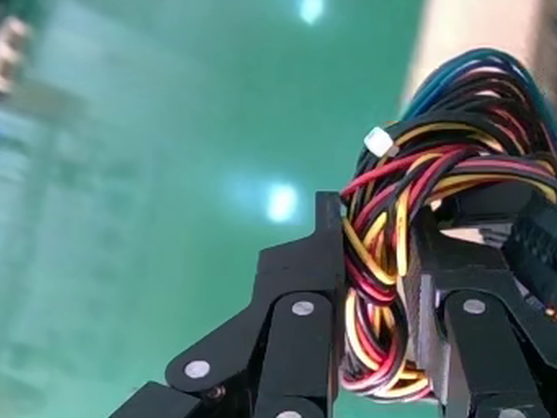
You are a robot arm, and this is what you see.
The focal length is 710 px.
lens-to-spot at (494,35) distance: 41.1 cm
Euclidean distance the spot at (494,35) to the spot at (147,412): 36.8 cm
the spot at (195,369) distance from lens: 10.9 cm
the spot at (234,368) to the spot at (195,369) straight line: 0.6 cm
